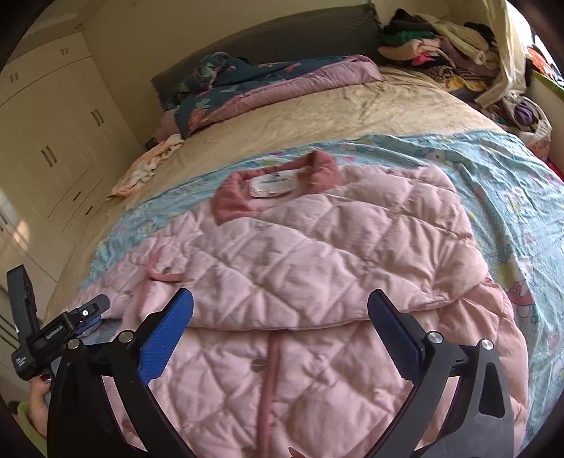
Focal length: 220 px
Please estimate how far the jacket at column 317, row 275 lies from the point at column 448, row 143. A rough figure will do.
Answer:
45 cm
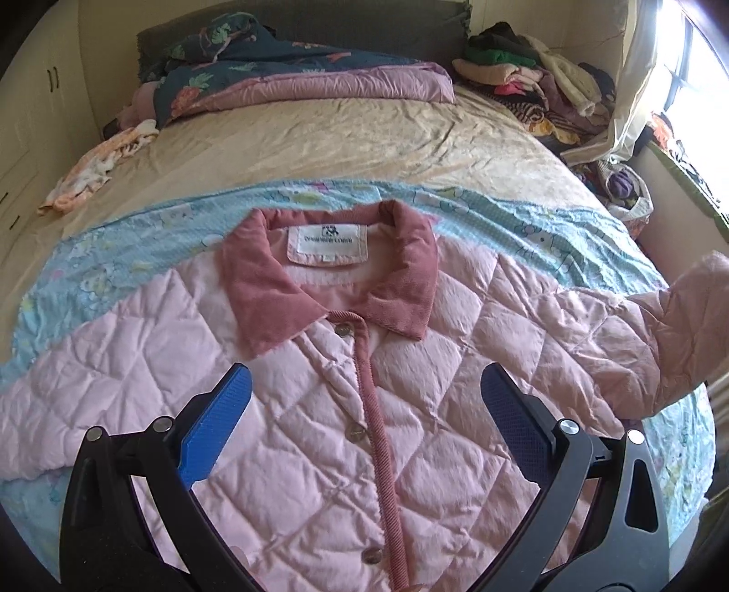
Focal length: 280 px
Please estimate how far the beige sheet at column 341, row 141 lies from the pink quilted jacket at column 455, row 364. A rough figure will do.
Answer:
54 cm
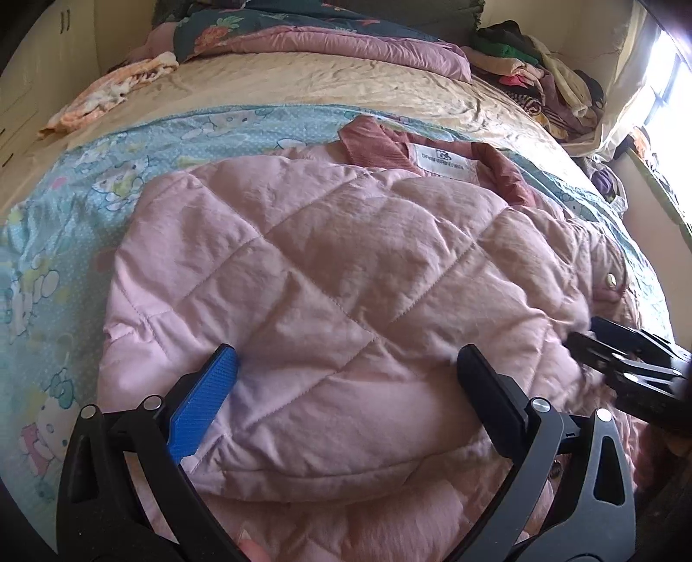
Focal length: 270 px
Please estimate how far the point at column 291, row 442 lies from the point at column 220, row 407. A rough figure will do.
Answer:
3 cm
